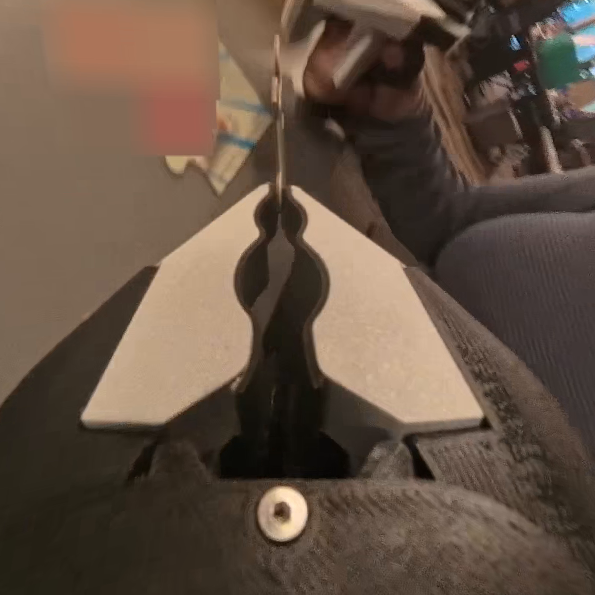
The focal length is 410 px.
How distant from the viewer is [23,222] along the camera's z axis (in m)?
0.145

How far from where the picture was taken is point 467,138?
3679mm

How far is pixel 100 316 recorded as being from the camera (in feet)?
0.272

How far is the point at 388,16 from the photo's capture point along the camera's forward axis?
0.181 m

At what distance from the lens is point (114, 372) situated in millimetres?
74

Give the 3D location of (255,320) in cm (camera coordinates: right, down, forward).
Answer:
(-2.4, 0.9, 23.5)

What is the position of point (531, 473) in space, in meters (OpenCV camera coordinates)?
(0.033, 0.023, 0.064)

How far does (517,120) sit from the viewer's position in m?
3.617

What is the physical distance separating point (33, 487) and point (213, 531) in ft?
0.088

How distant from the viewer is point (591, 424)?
0.826 feet

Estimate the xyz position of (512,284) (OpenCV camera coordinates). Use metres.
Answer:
(0.159, -0.015, 0.316)

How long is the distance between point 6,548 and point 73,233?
0.427ft

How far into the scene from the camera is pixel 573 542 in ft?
0.190

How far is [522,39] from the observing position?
3.621 meters
